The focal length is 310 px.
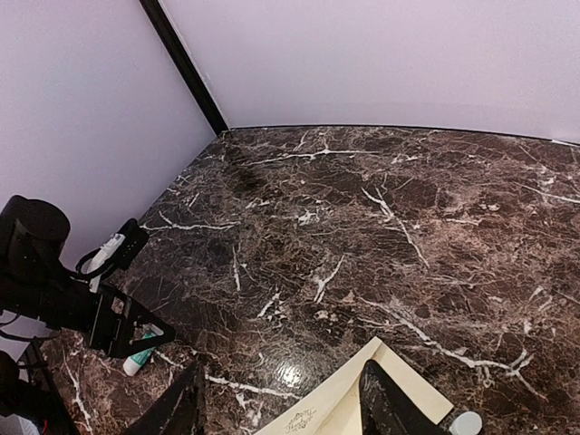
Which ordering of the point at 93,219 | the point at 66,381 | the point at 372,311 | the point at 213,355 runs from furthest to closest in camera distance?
the point at 93,219, the point at 66,381, the point at 213,355, the point at 372,311

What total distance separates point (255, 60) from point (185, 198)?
1.099 feet

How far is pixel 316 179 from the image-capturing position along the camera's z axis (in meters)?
0.51

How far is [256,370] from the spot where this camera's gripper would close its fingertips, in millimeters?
249

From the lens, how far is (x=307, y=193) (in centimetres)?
48.8

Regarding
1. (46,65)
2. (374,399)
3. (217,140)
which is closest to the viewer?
(374,399)

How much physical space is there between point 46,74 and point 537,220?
2.839 feet

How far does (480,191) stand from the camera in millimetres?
358

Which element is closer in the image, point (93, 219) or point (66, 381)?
point (66, 381)

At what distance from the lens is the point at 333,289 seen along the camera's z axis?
35.1cm

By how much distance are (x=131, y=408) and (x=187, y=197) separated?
1.390 ft

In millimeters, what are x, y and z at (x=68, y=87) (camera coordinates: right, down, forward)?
(-448, -275, 508)

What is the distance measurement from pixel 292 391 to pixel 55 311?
0.839 ft

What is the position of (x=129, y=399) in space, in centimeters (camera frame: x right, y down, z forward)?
(-20.4, 24.3, 33.4)

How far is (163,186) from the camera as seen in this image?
2.453 feet

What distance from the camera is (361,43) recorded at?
1.528 ft

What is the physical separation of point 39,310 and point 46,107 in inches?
18.29

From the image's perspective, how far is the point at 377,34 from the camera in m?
0.44

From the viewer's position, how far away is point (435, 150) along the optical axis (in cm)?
44.5

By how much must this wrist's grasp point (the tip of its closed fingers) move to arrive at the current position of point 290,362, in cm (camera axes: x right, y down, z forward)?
(0.9, 10.2, 21.3)

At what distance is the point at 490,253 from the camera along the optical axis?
297mm

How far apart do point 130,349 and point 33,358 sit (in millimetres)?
425

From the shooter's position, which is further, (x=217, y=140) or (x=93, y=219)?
(x=217, y=140)

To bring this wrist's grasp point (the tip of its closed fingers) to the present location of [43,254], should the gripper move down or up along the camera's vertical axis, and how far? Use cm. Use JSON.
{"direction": "up", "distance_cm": 2.0}

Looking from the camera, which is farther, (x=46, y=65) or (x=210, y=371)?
(x=46, y=65)

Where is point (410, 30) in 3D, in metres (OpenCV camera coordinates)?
(0.205, -0.298, 0.402)

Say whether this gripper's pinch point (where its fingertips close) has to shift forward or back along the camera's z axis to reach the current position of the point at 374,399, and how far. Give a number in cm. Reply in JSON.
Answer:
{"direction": "back", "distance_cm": 1.8}
